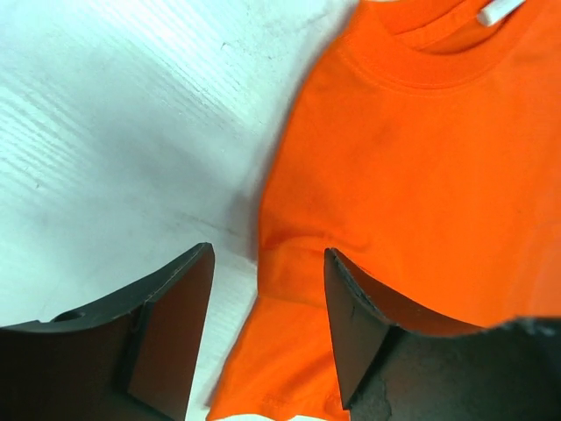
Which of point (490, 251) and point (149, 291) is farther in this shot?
point (490, 251)

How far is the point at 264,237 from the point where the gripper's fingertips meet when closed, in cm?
4.9

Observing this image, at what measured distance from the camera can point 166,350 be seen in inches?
3.66

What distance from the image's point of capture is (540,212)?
30.4 cm

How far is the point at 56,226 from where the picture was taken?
15.6 cm

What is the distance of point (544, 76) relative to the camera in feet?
0.785

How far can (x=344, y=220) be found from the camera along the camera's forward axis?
0.218 metres

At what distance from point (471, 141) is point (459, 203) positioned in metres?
0.047

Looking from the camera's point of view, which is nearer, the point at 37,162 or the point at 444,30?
the point at 37,162

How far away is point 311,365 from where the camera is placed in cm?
25.8

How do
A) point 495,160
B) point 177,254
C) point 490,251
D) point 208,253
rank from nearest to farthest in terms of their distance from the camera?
point 208,253
point 177,254
point 495,160
point 490,251

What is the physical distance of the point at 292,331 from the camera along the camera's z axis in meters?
0.236

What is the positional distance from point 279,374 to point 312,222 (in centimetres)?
12.1

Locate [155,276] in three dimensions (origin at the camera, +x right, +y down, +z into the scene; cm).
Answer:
(-3.7, 1.9, 10.3)

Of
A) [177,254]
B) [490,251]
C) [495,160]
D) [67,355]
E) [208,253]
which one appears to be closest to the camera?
[67,355]

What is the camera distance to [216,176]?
178 mm

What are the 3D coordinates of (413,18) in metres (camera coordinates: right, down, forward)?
(0.072, -0.105, 0.183)

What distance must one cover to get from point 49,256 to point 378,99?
7.36 inches

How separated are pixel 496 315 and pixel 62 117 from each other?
39.8 centimetres

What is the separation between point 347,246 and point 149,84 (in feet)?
0.493

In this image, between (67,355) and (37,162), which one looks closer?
(67,355)

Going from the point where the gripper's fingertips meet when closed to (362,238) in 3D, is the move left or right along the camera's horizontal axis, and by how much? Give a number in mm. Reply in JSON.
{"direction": "right", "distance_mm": 61}

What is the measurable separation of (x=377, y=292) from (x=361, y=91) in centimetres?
13.0

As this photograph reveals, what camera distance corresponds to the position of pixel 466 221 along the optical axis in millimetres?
269

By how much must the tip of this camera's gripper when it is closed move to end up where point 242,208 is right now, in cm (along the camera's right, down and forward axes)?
(-1.5, -2.0, 4.1)

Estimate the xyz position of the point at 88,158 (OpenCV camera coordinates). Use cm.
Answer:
(-8.4, -2.5, 15.1)

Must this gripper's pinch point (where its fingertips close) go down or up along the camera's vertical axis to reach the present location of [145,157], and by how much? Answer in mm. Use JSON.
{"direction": "up", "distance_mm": 44}
